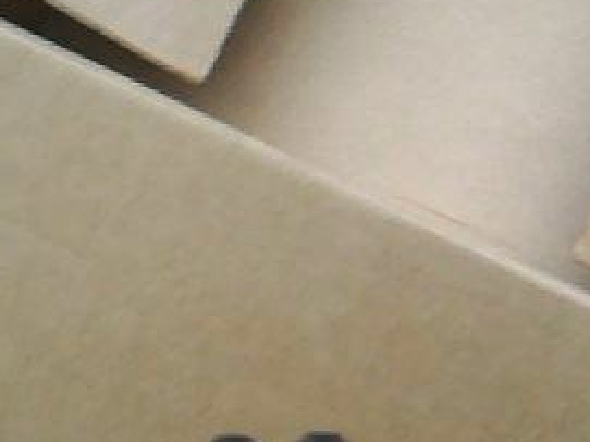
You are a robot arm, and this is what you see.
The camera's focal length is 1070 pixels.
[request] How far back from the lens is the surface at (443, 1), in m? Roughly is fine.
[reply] Around 0.38 metres.
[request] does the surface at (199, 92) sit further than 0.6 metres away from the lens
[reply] Nope.
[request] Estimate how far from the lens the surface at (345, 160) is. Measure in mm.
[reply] Around 373 millimetres.
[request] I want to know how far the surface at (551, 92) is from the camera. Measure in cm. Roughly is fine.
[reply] Around 37 centimetres.
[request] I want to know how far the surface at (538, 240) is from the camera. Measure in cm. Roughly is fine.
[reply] Around 36 centimetres.
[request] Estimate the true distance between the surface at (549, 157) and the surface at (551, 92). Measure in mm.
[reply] Around 23 millimetres.
